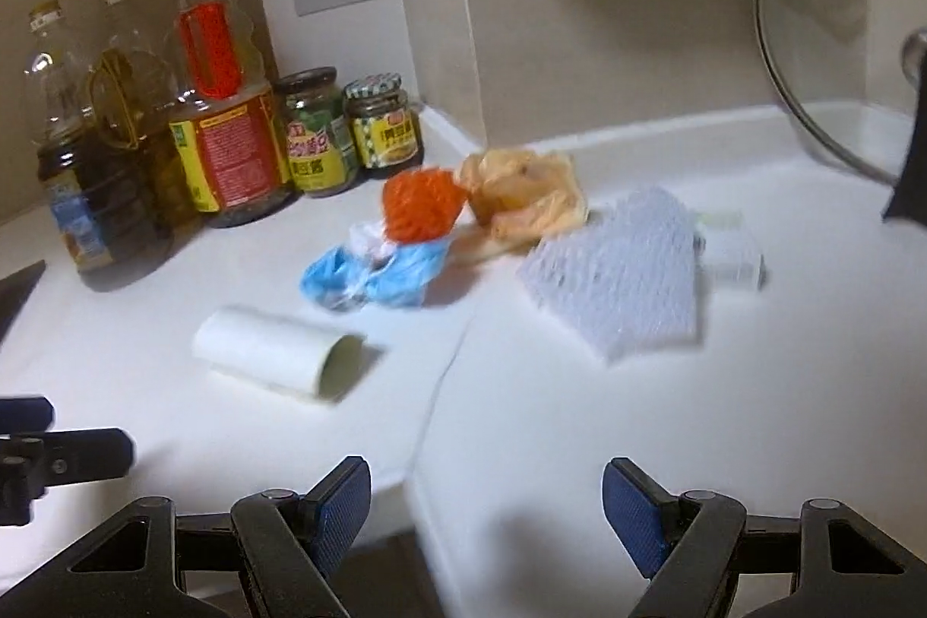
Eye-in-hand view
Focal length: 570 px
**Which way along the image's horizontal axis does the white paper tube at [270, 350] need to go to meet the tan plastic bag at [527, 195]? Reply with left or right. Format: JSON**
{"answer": "right"}

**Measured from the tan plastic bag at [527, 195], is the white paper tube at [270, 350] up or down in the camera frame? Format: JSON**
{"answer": "down"}

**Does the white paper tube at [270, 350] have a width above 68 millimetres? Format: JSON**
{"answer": false}

